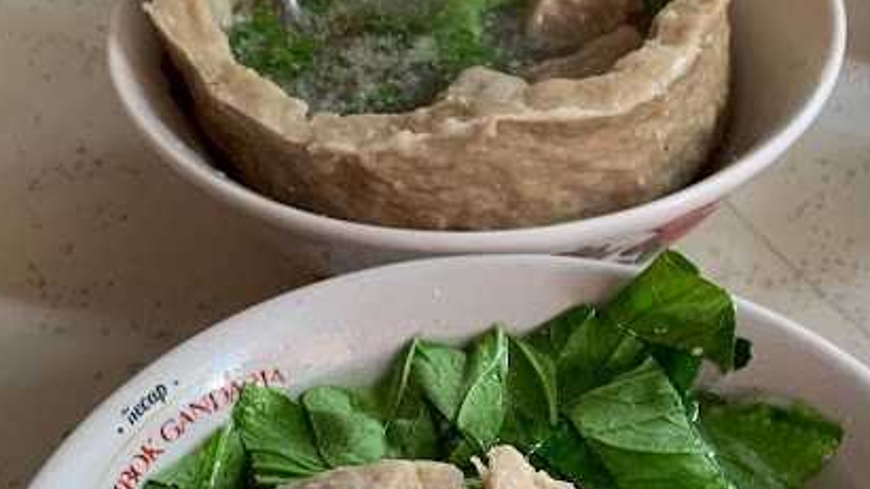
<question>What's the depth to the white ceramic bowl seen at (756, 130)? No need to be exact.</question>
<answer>It's about 47 cm away.</answer>
